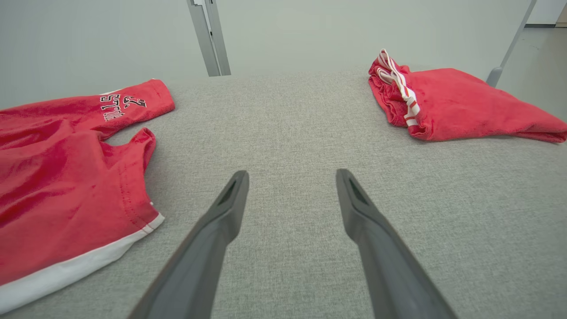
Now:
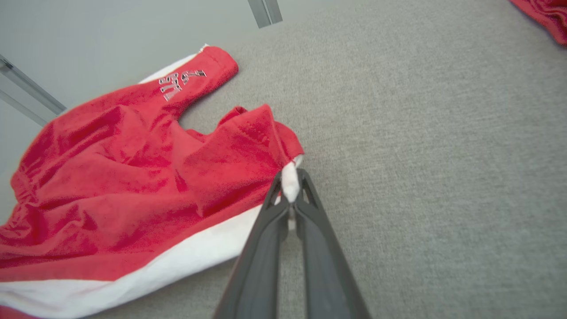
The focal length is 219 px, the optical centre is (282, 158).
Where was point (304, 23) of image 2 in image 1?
[241, 82]
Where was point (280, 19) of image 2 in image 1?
[228, 72]
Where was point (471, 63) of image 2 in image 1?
[338, 128]
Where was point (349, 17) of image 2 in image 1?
[274, 85]
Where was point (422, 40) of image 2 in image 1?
[314, 109]
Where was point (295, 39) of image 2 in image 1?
[231, 93]
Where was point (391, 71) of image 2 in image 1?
[291, 127]
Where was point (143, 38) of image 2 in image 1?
[89, 61]
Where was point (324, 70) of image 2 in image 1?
[247, 119]
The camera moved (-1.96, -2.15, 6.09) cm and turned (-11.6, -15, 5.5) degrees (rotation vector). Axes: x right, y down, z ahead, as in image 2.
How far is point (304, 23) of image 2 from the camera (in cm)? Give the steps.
Match in image 1: (241, 82)
Lens distortion: small
Without the rotation = (241, 82) rotated by (11.6, 15, -5.5) degrees = (288, 32)
Shift in x = 288 - 304 = -16 px
Pixels from centre = 288 - 282 = 6 px
Depth = (focal length · move right - pixels from centre · move ahead) / shift = (219 · (-1.96) - 6 · 6.09) / (-16) = (-429.24 - 36.54) / (-16) = -465.78 / (-16) = 29.1 cm
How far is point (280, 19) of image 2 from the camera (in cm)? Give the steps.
Match in image 1: (228, 72)
Lens distortion: small
Without the rotation = (228, 72) rotated by (11.6, 15, -5.5) degrees = (273, 23)
Shift in x = 273 - 280 = -7 px, too small to triangulate
Depth by eye ≈ 62.9 cm
